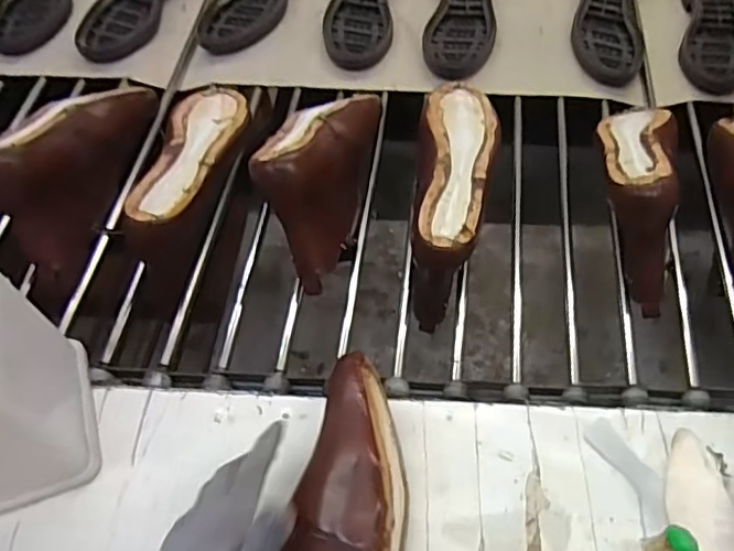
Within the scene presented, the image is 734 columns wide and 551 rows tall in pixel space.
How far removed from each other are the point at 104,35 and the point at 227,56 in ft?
0.55

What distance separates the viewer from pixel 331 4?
0.97m

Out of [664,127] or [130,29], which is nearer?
[664,127]

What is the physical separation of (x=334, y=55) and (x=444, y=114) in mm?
261

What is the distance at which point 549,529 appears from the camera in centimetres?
47.2

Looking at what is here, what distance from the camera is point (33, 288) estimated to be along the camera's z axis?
0.72 meters

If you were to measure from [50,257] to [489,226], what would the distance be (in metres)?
0.59

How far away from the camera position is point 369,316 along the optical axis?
84.5 centimetres

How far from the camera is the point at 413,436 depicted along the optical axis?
0.53 meters

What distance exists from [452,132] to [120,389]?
16.90 inches

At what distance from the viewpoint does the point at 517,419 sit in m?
0.53

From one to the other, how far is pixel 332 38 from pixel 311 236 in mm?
401

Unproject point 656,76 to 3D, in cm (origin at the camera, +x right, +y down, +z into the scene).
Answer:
(39.8, -26.9, 84.6)

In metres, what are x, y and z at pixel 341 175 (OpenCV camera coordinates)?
(-0.024, -0.104, 0.691)

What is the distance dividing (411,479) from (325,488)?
0.09 meters

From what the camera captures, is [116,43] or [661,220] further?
[116,43]

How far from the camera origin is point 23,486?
1.663 ft

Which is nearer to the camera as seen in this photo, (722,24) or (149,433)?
(149,433)

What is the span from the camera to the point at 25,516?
0.52 m

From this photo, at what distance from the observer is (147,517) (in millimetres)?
505

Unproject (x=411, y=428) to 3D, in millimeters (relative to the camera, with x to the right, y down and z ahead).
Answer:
(40, 135, 530)

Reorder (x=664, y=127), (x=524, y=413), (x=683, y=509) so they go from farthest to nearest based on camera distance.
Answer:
(x=664, y=127), (x=524, y=413), (x=683, y=509)

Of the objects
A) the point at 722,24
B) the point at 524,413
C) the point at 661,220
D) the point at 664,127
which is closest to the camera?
the point at 524,413
